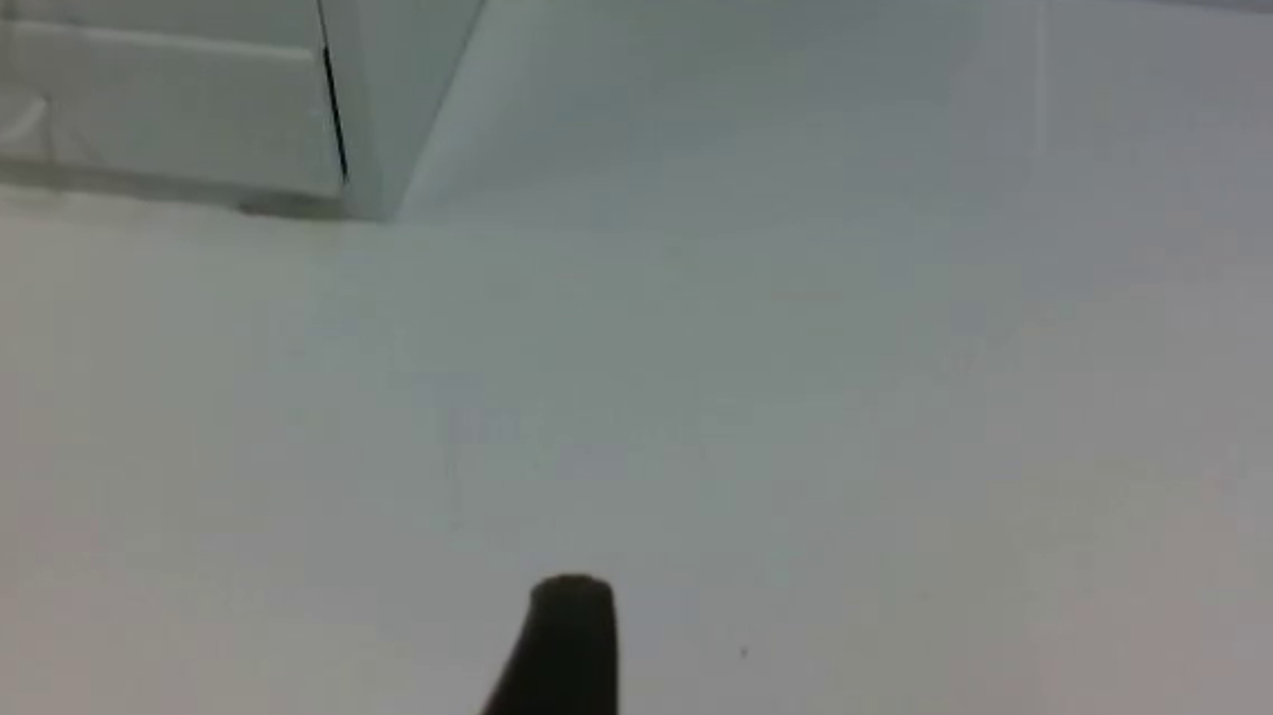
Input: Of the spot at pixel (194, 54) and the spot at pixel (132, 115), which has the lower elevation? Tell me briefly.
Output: The spot at pixel (132, 115) is lower.
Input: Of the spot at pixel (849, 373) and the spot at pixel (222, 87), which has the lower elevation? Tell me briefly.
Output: The spot at pixel (849, 373) is lower.
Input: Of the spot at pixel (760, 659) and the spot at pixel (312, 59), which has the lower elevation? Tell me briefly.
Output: It's the spot at pixel (760, 659).
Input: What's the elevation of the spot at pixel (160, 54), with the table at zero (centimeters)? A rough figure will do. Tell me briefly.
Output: It's 9 cm up.
